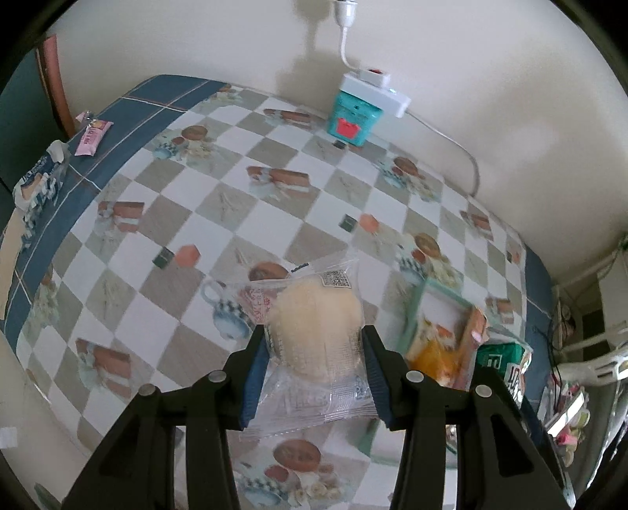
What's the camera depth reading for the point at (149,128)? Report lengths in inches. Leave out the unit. 12.1
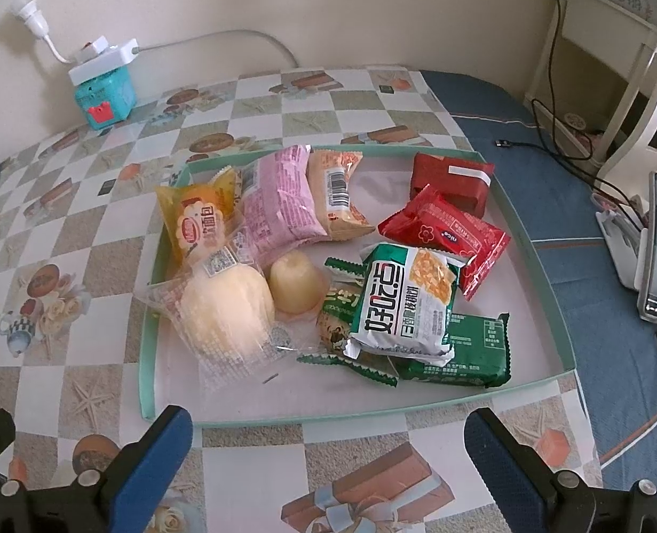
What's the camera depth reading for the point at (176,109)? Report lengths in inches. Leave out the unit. 15.7
